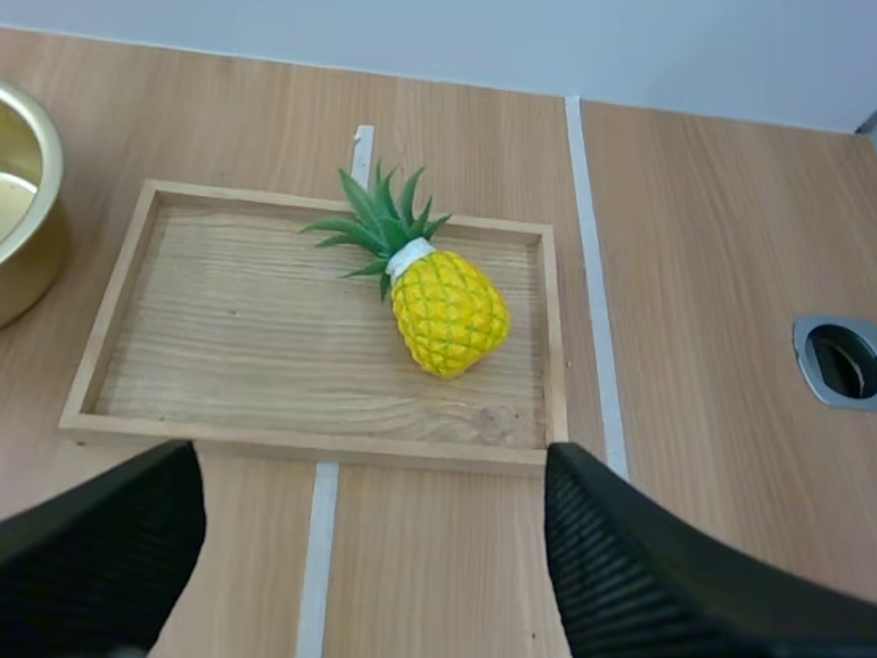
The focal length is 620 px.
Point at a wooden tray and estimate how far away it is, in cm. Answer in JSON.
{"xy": [233, 341], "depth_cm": 35.2}
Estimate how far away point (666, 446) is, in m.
0.366
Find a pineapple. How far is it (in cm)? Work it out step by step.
Position in the image: (451, 314)
Edge pixels: (341, 177), (492, 350)
Apparent span = √((492 − 341)² + (350 − 177)²) = 230 px
True span ≈ 12.8 cm
Distance = focal length × true span / apparent span = 620 × 12.8 / 230 = 34.5 cm
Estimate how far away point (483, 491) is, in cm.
33.8
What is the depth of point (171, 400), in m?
0.330
